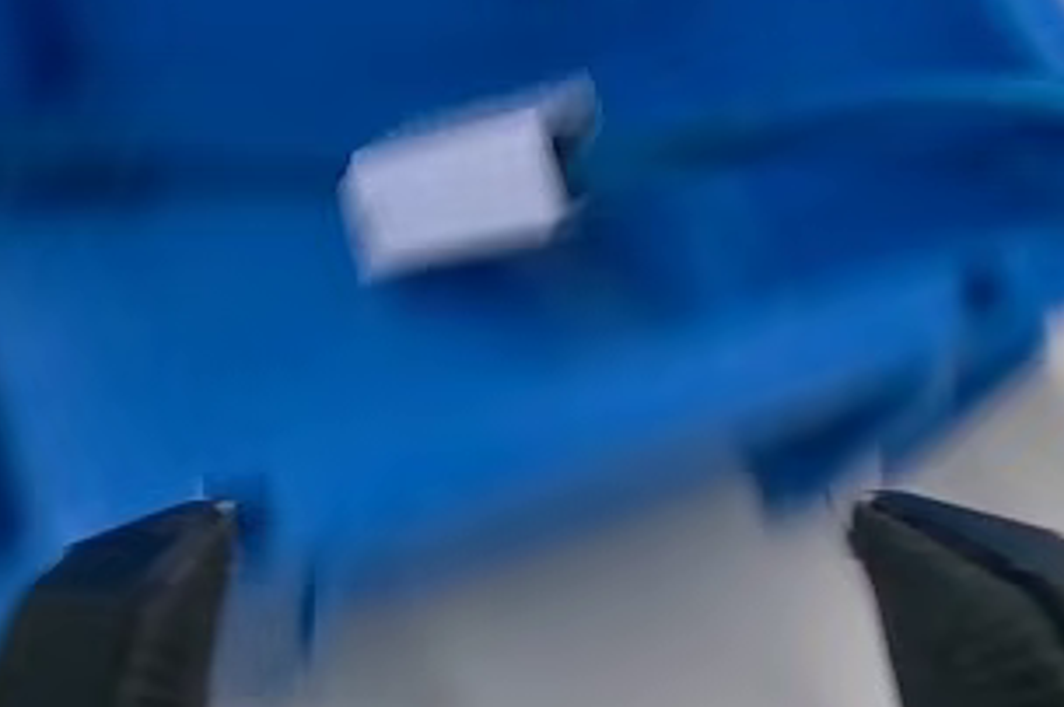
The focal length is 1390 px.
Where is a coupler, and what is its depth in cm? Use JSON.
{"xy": [470, 180], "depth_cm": 21.1}
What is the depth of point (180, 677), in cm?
8.2
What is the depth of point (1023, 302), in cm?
15.4
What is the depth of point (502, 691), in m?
0.20
